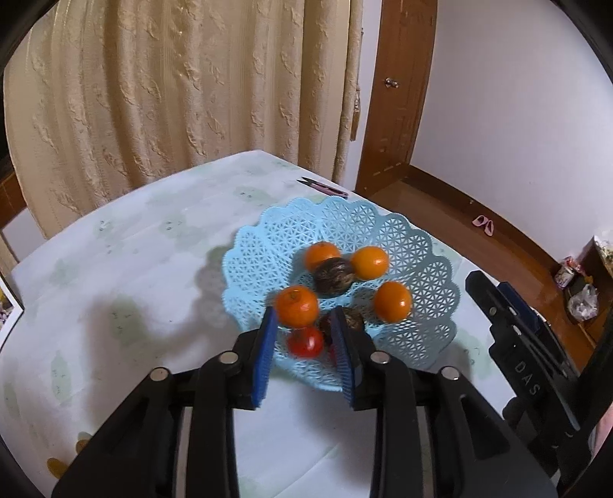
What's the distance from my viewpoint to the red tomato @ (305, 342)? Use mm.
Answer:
167 millimeters
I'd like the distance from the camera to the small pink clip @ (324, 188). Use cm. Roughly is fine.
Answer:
39 centimeters
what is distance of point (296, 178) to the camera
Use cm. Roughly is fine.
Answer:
42 centimeters
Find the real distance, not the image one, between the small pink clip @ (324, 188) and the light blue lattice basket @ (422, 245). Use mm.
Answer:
212 millimeters
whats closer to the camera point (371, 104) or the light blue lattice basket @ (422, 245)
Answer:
the light blue lattice basket @ (422, 245)
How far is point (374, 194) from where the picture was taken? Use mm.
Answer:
1940 millimeters
